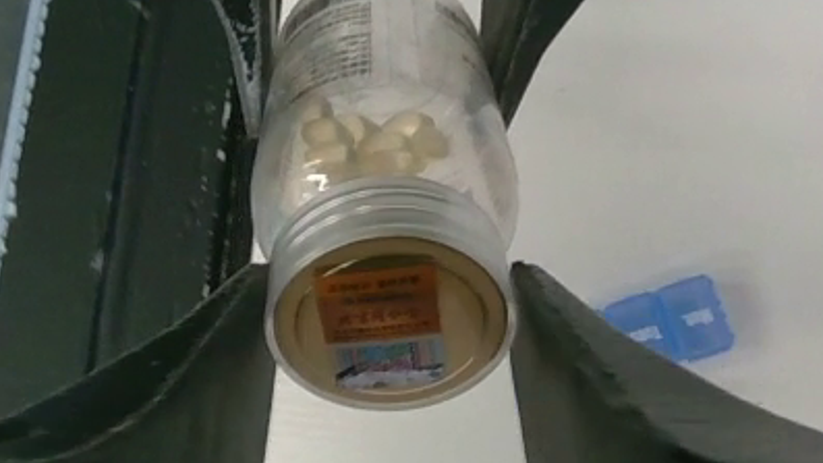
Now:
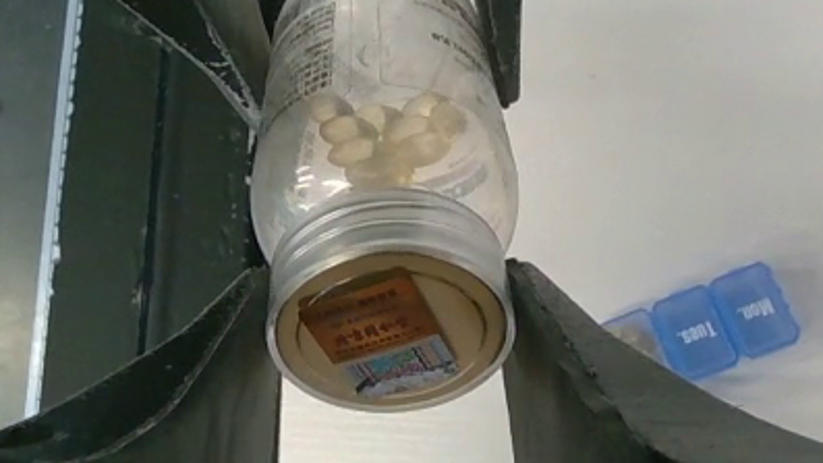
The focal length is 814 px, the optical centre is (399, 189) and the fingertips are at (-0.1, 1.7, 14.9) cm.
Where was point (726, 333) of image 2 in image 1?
[670, 336]
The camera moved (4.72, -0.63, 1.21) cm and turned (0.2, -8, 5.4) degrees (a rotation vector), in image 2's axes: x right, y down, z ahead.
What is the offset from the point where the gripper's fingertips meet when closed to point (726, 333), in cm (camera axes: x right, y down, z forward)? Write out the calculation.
In image 1: (670, 336)
Lens distortion: small
Without the rotation = (670, 336) rotated by (-0.2, 8, -5.4) degrees = (817, 315)
Disparity in x = 817 - 726 = 91 px
Pixels from centre = 817 - 399 = 418 px
Depth = (focal length · move right - pixels from centre · move ahead) / disparity = (814 · 4.72 - 418 · 1.21) / 91 = (3842.08 - 505.78) / 91 = 3336.3 / 91 = 36.7 cm
Right of the camera = (x - centre x) · depth / focal length = (726 - 399) · 36.7 / 814 = 14.7 cm
Down from the camera = (y - centre y) · depth / focal length = (333 - 189) · 36.7 / 814 = 6.5 cm
From the fingertips = (right, down, depth) - fingertips = (14.7, 6.5, 36.7) - (-0.1, 1.7, 14.9) = (14.8, 4.8, 21.8) cm
Would closing now pinch that exact spot? no
